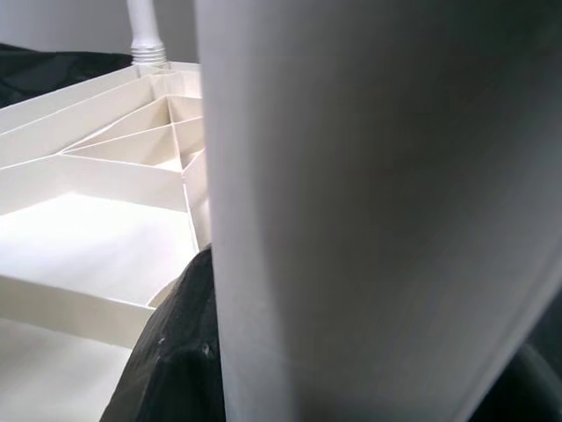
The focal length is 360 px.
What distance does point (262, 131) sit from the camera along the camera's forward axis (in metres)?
0.05

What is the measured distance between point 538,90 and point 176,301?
0.06m

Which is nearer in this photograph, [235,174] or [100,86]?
[235,174]

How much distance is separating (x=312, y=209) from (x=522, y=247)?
31 mm

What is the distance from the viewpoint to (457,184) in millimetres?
46

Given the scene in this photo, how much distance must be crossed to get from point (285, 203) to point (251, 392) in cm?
3.6

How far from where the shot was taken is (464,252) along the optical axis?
0.05 meters

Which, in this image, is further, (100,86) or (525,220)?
(100,86)

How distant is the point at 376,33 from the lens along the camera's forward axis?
40mm

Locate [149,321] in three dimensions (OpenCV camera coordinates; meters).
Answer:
(-0.024, 0.022, 0.066)

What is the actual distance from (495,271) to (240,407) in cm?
4.9

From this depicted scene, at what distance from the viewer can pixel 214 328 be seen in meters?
0.06

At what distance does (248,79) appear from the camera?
4.5 centimetres

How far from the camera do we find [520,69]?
0.131ft

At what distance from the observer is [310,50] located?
0.04 m

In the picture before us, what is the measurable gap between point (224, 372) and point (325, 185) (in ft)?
0.13

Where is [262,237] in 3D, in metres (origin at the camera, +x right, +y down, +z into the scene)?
(-0.003, 0.005, 0.054)

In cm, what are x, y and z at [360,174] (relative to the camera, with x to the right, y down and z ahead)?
(1.0, -0.4, 4.6)

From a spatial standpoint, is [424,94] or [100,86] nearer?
[424,94]

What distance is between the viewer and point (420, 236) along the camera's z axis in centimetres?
4.9
